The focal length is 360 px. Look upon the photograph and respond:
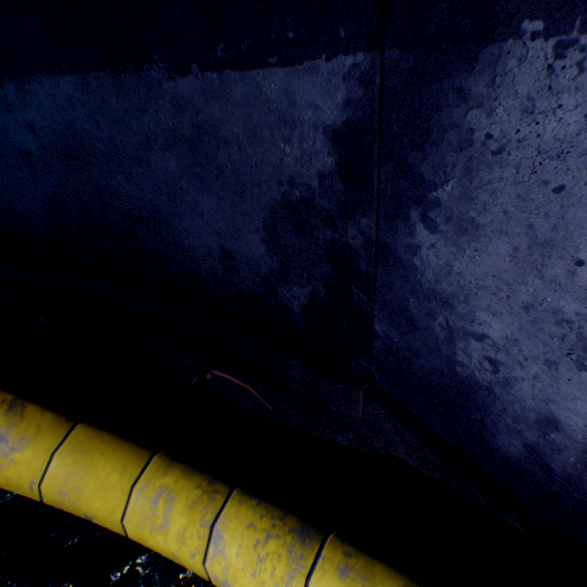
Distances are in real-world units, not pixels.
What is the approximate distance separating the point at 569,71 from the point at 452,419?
1322 millimetres

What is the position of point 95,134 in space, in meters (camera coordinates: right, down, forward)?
(-1.42, -1.16, 2.63)

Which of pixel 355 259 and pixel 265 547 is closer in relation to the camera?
pixel 265 547

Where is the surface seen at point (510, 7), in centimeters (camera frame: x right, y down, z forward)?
(55, -72, 86)

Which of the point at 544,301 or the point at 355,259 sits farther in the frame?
the point at 355,259

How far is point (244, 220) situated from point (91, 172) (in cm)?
160

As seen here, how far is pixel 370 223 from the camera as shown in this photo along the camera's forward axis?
5.13 ft

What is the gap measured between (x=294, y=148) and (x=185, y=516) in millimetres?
1689

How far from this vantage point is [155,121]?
227 cm

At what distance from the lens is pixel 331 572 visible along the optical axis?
127cm

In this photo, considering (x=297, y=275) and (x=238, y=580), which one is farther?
(x=297, y=275)

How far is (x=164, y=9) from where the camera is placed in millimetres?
1786

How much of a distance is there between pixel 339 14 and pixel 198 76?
905mm

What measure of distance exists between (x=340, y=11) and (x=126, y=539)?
98.6 inches

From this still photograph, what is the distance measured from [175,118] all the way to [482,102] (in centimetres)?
175

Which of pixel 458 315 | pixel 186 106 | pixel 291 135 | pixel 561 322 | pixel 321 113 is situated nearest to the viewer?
pixel 561 322

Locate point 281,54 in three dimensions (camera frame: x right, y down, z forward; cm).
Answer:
(-5, -100, 148)

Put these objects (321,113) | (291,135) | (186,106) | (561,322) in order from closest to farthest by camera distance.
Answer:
(561,322)
(321,113)
(291,135)
(186,106)

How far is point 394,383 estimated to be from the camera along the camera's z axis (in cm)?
184

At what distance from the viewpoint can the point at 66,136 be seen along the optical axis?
2.83 metres

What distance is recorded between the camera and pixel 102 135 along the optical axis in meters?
2.60

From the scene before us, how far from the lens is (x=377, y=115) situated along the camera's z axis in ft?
4.35

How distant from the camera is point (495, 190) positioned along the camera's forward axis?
41.8 inches
